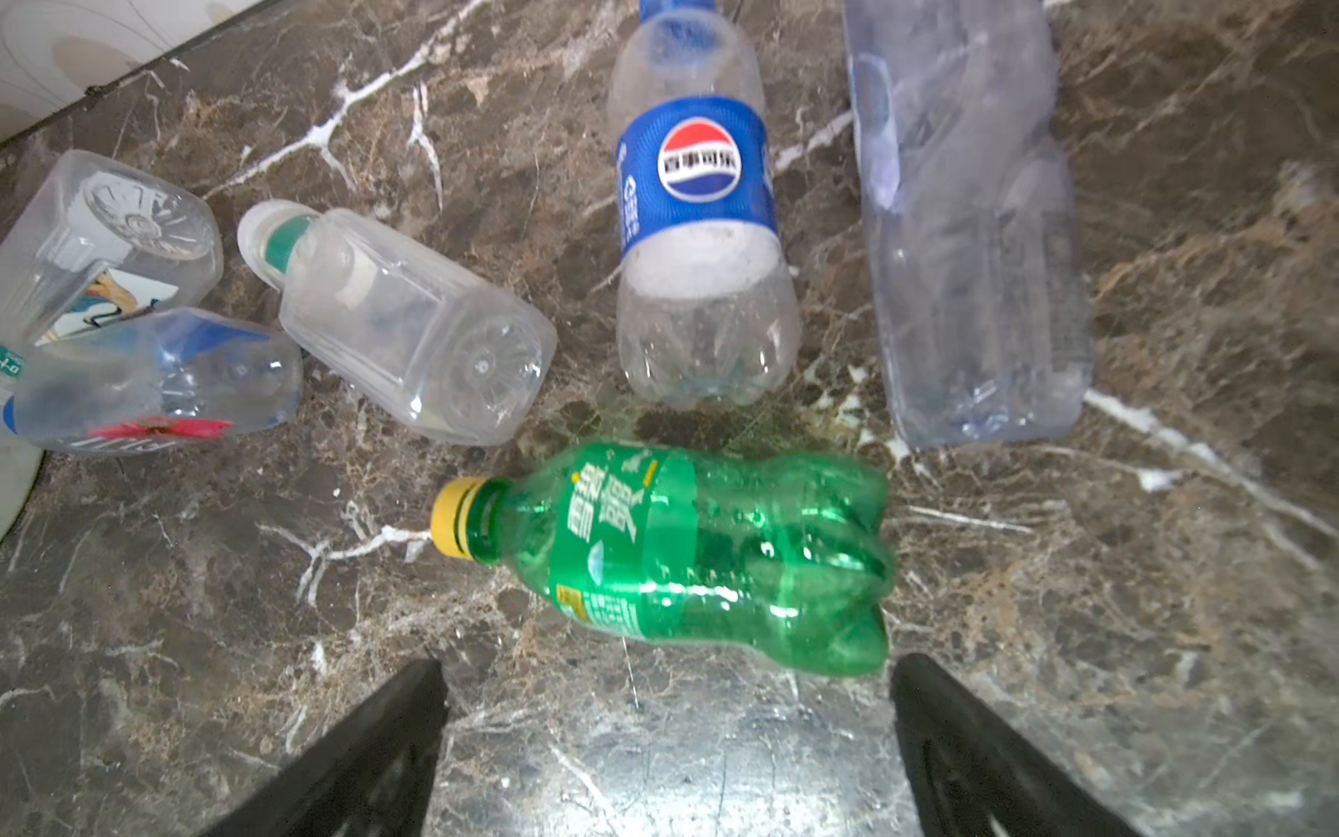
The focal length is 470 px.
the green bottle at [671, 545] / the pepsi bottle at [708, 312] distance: 6 cm
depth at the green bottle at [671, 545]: 13 cm
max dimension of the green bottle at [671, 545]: 16 cm
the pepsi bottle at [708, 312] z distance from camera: 14 cm
